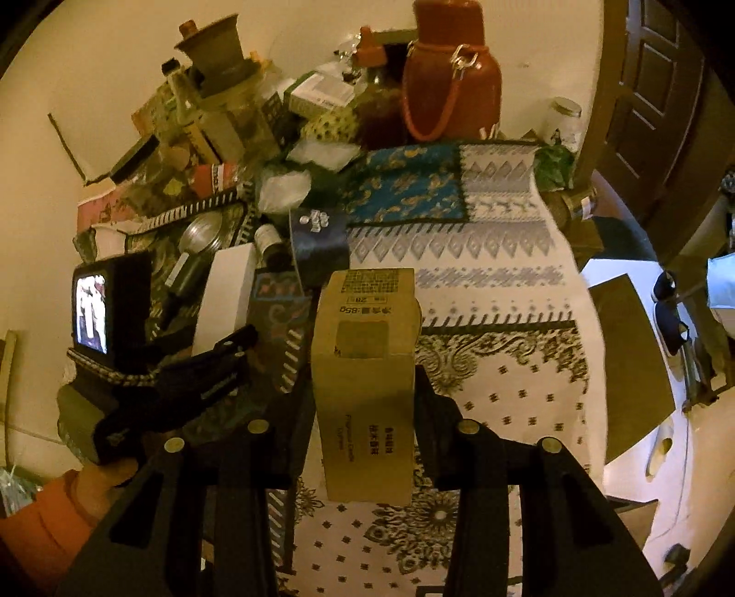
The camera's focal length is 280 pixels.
Input: how far away is the spot at pixel (504, 171) from the camera in this shot
Measure in inches. Round it.
Output: ~10 inches
Input: how far away is the spot at pixel (352, 316) from the camera in this shot
Measure in inches. Round it.
Output: ~4 inches
Input: how far away is the spot at pixel (295, 135) from the camera in this shot
Measure in inches. Round it.
Output: ~14 inches
